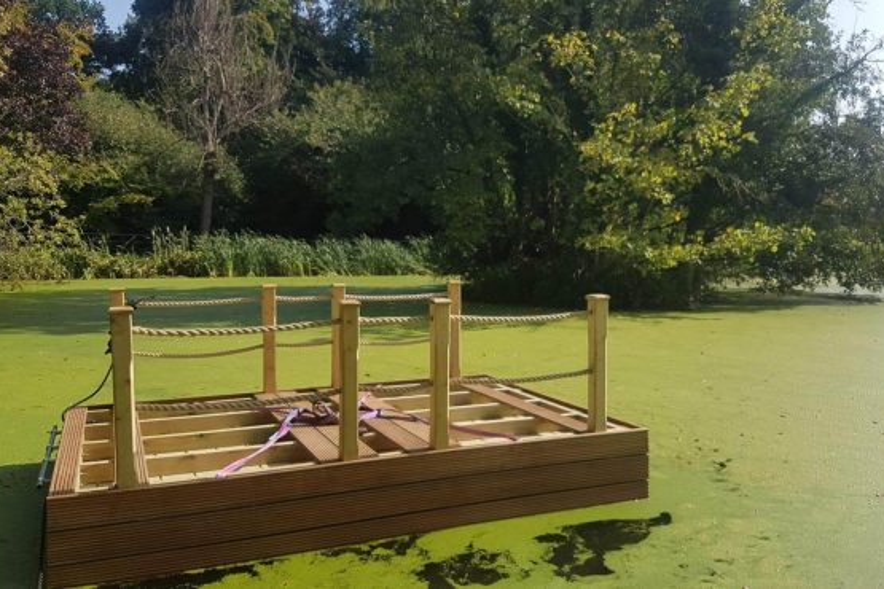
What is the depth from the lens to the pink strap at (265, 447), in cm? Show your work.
Opposite edges: (222, 477), (305, 408)
True size parallel to the image plane ≈ 35.6 cm
Apparent size = √((305 − 222)² + (477 − 408)²) = 108 px
Focal length ≈ 860 px
Distance from the camera = focal length × true size / apparent size = 860 × 35.6 / 108 = 283.5 cm
